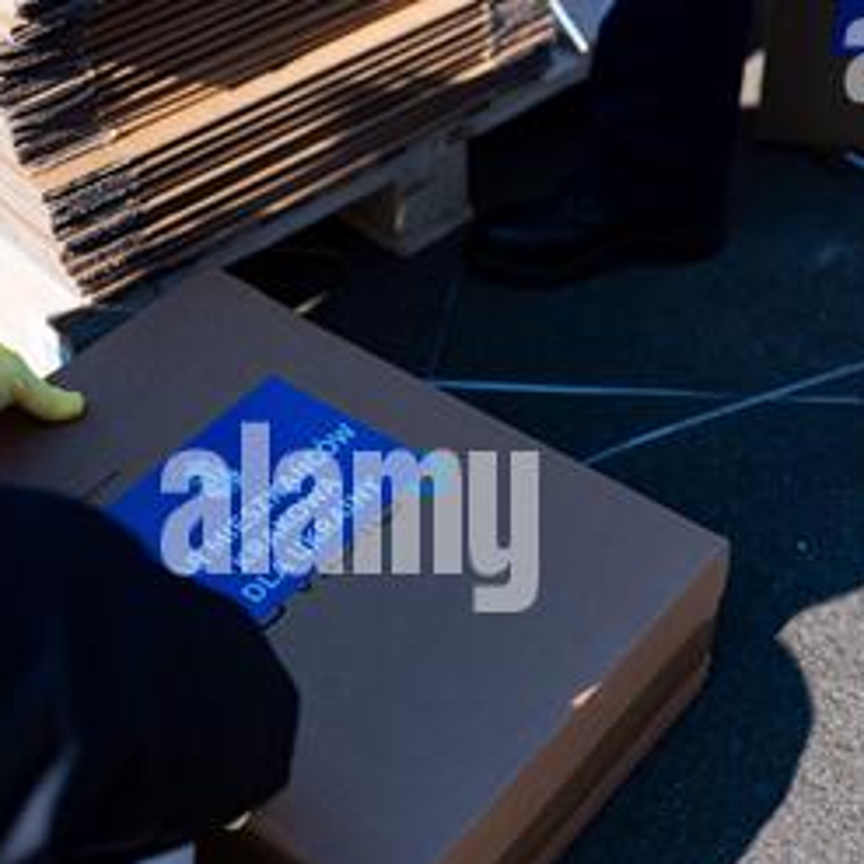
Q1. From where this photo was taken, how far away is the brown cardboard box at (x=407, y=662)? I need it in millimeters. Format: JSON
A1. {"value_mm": 1706}

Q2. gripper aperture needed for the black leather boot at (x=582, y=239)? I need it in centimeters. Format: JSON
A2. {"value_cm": 9.1}

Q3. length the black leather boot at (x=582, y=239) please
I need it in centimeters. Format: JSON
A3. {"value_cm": 26.7}

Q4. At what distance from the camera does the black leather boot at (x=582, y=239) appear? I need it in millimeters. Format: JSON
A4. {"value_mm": 2287}

